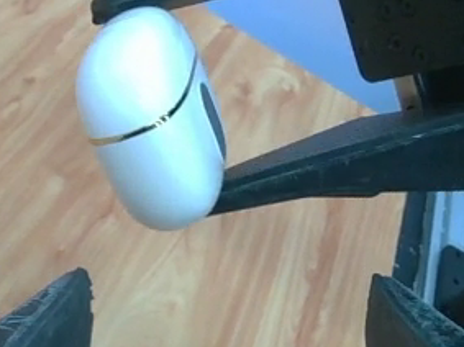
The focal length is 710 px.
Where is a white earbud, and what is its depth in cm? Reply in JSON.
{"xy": [146, 105], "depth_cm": 13.7}
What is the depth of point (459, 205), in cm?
78.9
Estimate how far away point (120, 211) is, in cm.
56.6
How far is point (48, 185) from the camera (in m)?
0.550
